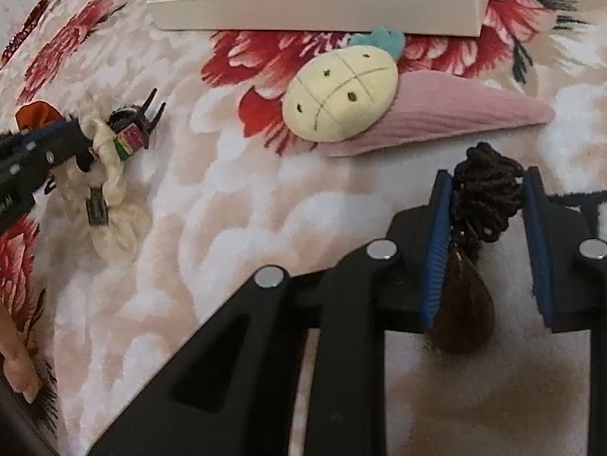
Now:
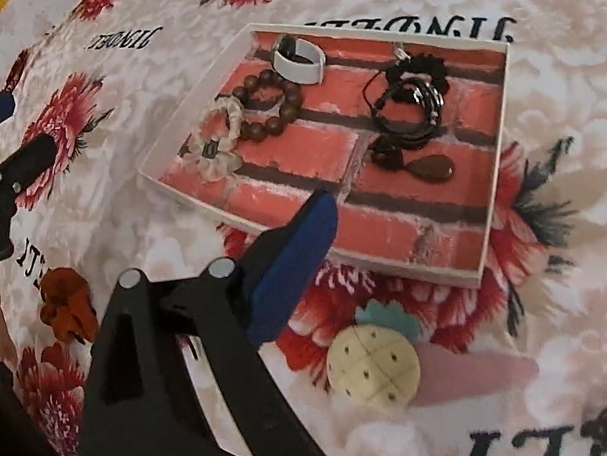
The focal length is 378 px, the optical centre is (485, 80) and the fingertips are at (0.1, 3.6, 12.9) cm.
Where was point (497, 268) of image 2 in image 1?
[500, 26]
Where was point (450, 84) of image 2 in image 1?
out of view
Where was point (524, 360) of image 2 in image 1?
[535, 105]
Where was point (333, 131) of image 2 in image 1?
out of view
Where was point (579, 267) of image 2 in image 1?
[592, 25]
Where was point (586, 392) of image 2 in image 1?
out of view
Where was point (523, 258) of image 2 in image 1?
[528, 19]
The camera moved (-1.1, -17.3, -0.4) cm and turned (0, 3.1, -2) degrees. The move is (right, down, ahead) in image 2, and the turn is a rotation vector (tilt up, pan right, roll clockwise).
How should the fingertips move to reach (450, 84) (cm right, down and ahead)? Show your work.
Same point in image 1: out of view, so can't triangulate
Depth: about 38.4 cm
Right of the camera = (x - centre x) * depth / focal length = (450 - 485) * 38.4 / 378 = -3.6 cm
Down from the camera = (y - centre y) * depth / focal length = (84 - 80) * 38.4 / 378 = 0.4 cm
Offset = (right, down, depth) - fingertips = (-3.6, 0.4, 38.4) - (0.1, 3.6, 12.9) = (-3.7, -3.2, 25.5) cm
Is that point where the fingertips would close? no
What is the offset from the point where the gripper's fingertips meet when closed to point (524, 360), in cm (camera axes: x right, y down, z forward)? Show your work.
Same point in image 1: (535, 105)
Lens distortion: too large to triangulate
Depth: about 19.9 cm
Right of the camera: about 2.6 cm
Down from the camera: about 18.6 cm
Offset = (right, down, depth) - fingertips = (2.6, 18.6, 19.9) - (0.1, 3.6, 12.9) = (2.5, 15.0, 7.0) cm
Is that point where the fingertips would close? no
